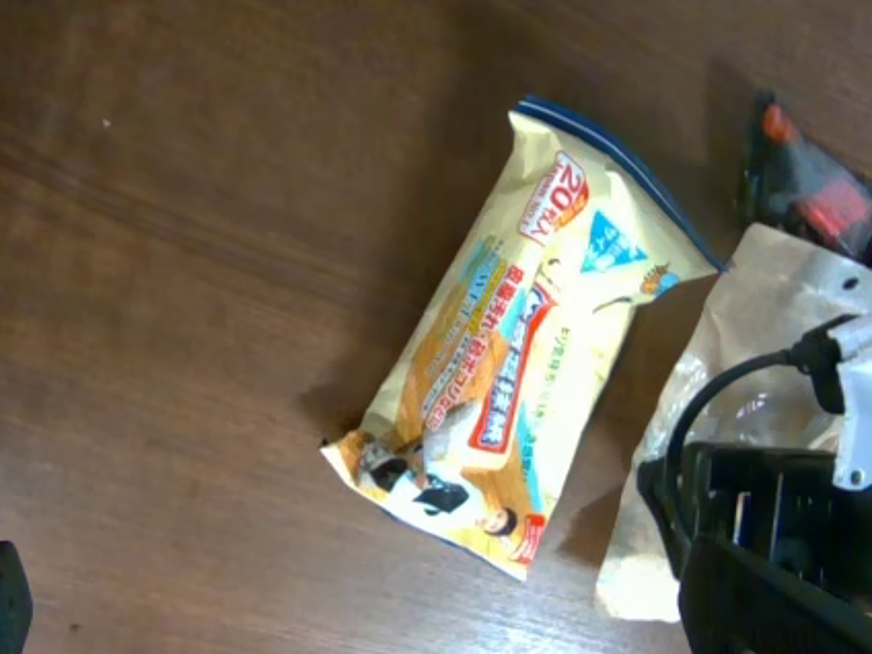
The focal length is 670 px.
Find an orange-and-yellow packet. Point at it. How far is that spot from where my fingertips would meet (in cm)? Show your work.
Where the fingertips would meet: pixel (353, 576), depth ≈ 9.5 cm
Orange-and-yellow packet: pixel (585, 243), depth ≈ 30.6 cm
Ahead = object depth - fingertip depth = 30.6 - 9.5 = 21.1 cm
Right of the fingertips ≈ 10.4 cm
Down from the fingertips ≈ -7.8 cm
Total distance = √(ahead² + right² + down²) = √(21.1² + 10.4² + (-7.8)²) = 24.8 cm
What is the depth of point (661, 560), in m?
0.34
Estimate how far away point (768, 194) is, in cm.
34.2
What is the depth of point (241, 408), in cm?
33.4
